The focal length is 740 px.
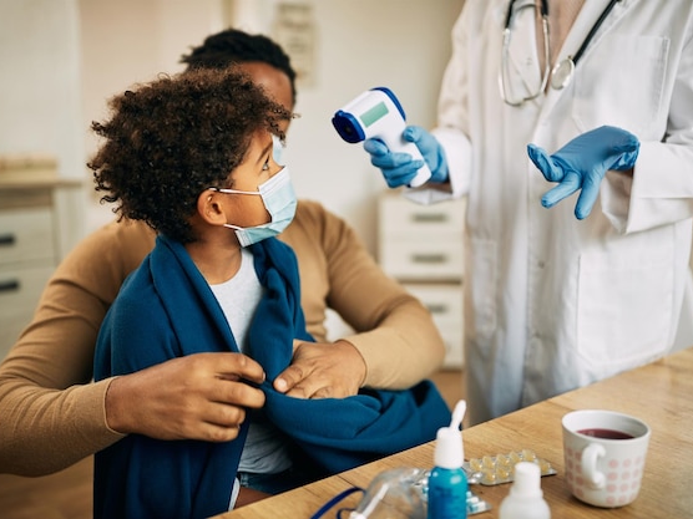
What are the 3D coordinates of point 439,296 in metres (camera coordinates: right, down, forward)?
(0.47, 0.19, 3.73)

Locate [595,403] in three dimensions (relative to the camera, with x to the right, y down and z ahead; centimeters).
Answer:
(39, 23, 116)

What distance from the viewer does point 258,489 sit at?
3.91ft

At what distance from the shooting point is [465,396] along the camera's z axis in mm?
1665

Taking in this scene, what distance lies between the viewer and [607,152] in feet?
3.98

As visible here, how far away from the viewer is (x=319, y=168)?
395cm

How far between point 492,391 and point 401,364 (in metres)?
0.29

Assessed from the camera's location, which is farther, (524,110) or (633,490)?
(524,110)

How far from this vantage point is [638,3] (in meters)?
1.32

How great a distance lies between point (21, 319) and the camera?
2728 millimetres

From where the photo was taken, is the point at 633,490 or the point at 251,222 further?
the point at 251,222

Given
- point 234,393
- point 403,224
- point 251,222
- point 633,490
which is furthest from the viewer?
point 403,224

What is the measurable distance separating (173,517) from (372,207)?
10.3 ft

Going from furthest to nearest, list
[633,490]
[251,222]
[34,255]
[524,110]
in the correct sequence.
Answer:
[34,255]
[524,110]
[251,222]
[633,490]

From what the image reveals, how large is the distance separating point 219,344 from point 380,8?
10.6ft

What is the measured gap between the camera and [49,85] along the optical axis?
291 centimetres

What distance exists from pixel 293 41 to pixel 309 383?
2909 mm

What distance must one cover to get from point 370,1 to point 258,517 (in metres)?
3.55

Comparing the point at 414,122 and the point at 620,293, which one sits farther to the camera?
the point at 414,122

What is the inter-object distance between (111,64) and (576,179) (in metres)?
4.67

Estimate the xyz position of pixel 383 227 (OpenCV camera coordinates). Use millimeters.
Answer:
(185, -163, 3717)

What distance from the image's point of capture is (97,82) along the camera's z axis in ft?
17.0

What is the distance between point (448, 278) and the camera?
3.77m
